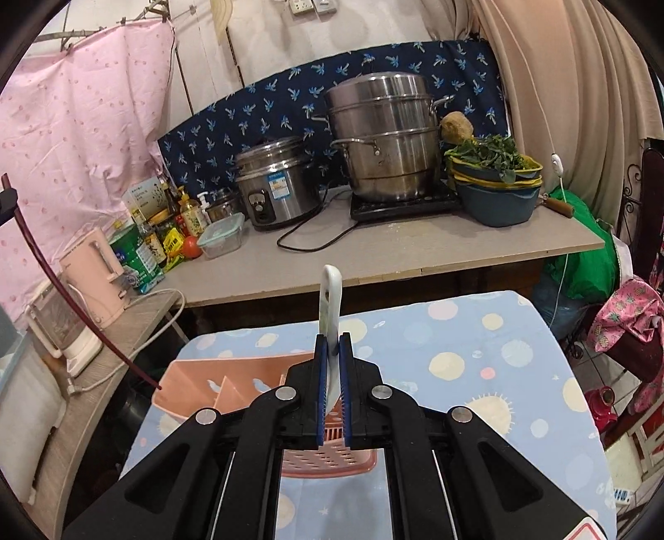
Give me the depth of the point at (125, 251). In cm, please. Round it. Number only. 59
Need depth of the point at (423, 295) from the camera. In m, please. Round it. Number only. 0.56
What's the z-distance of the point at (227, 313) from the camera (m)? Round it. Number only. 0.67
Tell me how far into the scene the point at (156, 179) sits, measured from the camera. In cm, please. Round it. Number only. 92
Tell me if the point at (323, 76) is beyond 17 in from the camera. Yep.
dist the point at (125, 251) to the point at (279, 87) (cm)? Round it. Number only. 77
